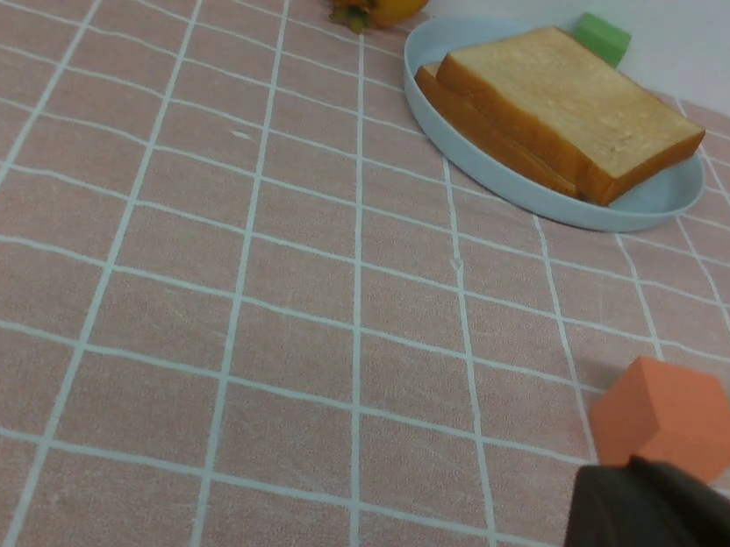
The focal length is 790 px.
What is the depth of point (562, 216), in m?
0.424
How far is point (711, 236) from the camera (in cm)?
48.0
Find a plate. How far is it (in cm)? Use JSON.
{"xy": [662, 198], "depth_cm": 46.2}
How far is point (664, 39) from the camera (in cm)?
53.2
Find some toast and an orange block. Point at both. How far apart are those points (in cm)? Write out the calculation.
Toast: at (548, 93), depth ≈ 45.2 cm
Orange block: at (662, 415), depth ≈ 28.8 cm
Offset across the image ≈ 16.5 cm
Depth offset = 45.2 - 28.8 = 16.4 cm
Distance = √(offset across the image² + depth offset²) = √(16.5² + 16.4²) = 23.3 cm
